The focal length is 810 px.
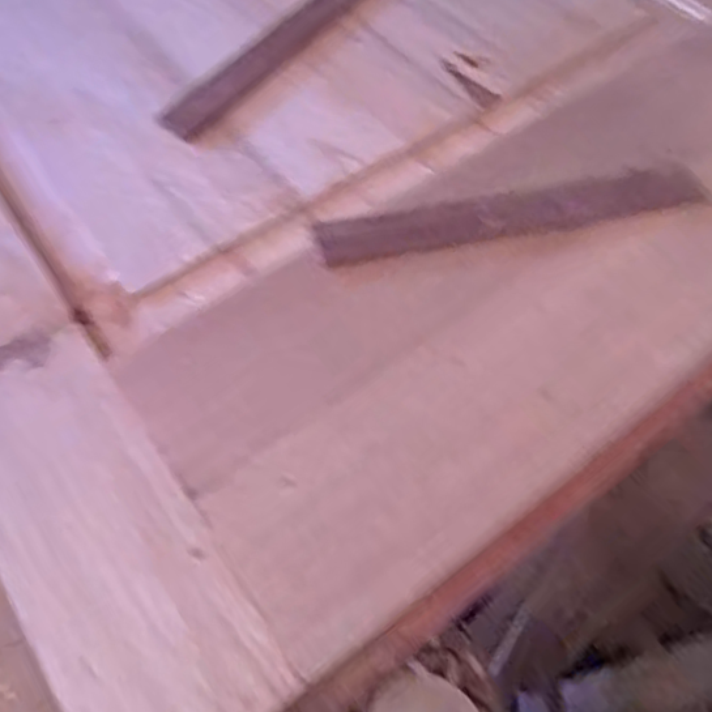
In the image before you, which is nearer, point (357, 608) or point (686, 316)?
point (357, 608)

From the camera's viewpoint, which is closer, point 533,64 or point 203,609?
point 203,609

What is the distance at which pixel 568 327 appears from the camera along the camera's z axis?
0.55 metres

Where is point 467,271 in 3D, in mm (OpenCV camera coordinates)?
(74, -60, 557)

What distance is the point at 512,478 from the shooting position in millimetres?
492

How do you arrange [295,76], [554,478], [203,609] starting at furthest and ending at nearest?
[295,76]
[554,478]
[203,609]

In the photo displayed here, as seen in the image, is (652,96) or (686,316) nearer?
(686,316)

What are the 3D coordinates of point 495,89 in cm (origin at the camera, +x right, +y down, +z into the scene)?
(11.6, -22.2, 66.1)

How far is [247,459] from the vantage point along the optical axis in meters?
0.48

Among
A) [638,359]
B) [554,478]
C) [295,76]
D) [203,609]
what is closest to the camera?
[203,609]

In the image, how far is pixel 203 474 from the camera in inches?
18.55

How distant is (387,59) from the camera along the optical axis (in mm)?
667

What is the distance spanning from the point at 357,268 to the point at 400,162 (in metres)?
0.11

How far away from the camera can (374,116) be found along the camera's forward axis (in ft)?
2.09

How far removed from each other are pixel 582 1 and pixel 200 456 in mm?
546

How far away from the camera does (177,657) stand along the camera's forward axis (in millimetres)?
426

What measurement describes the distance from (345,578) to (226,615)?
0.07m

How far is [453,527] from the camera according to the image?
47.7 cm

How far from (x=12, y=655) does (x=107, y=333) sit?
113.4cm

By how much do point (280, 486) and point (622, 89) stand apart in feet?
1.44

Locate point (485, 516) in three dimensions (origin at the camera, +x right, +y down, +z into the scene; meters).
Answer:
(0.069, 0.084, 0.482)

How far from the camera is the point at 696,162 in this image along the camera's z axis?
622 millimetres
